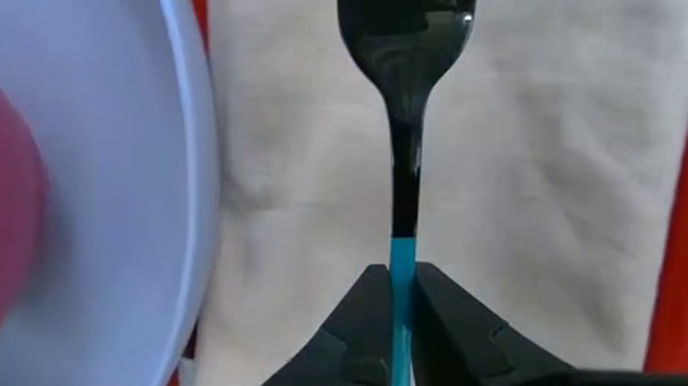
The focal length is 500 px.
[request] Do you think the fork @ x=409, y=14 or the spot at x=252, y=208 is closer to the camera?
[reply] fork @ x=409, y=14
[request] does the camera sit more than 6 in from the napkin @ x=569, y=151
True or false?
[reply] False.
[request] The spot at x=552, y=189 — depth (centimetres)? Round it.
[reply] 11
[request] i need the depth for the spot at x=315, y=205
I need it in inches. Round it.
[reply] 5
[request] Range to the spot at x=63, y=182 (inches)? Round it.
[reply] 7
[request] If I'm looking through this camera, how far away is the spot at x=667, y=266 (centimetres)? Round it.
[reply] 10
